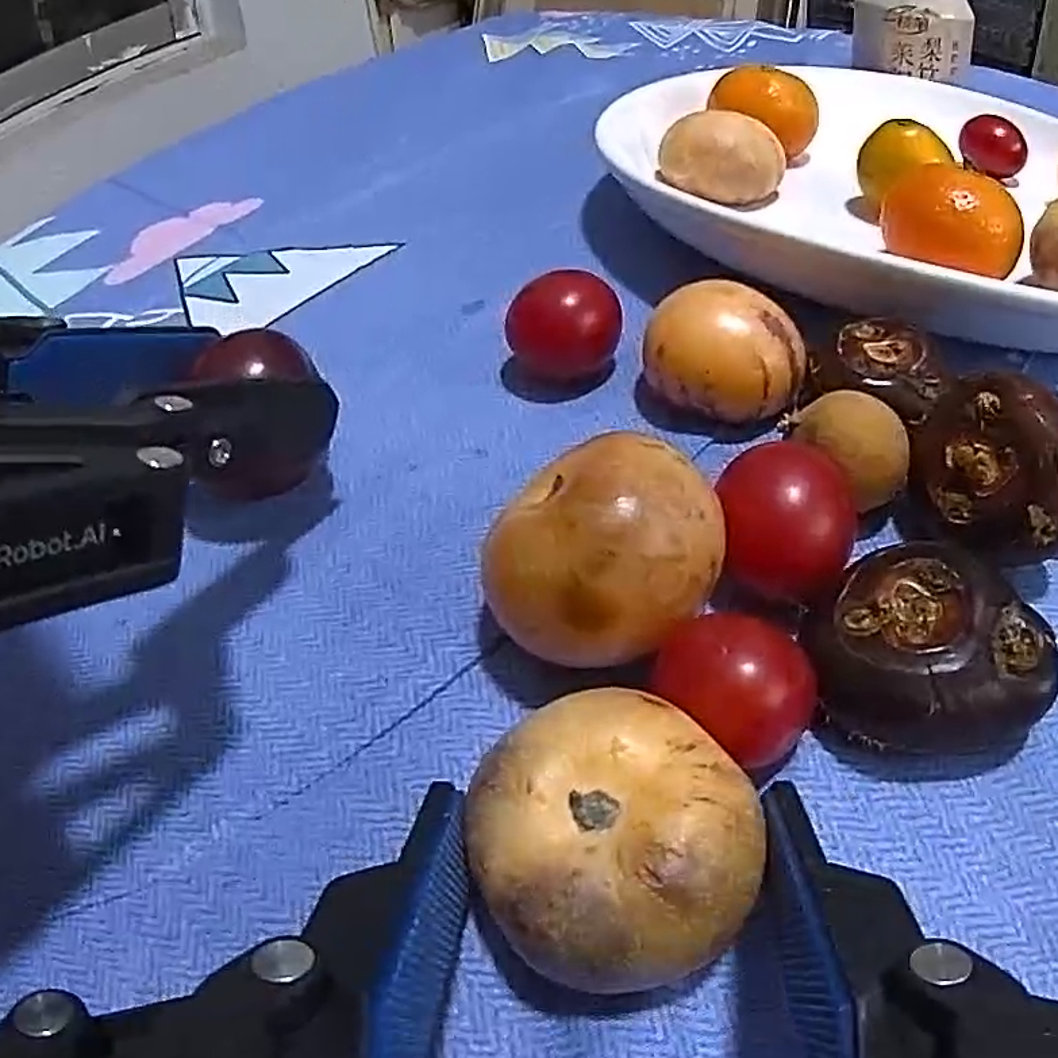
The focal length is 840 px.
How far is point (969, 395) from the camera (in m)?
0.161
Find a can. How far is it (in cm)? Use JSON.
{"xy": [915, 23], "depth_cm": 32.7}
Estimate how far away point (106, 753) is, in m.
0.147
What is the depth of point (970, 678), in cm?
13.0
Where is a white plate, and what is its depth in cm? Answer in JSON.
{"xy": [810, 243], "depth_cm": 19.8}
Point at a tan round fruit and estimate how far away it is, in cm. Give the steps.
Position in the image: (614, 828)
Opposite edges: (508, 939), (718, 748)
Apparent size = √((718 - 508)² + (939 - 748)²) = 284 px
True size ≈ 3.9 cm
Depth = focal length · true size / apparent size = 840 · 3.9 / 284 = 11.5 cm
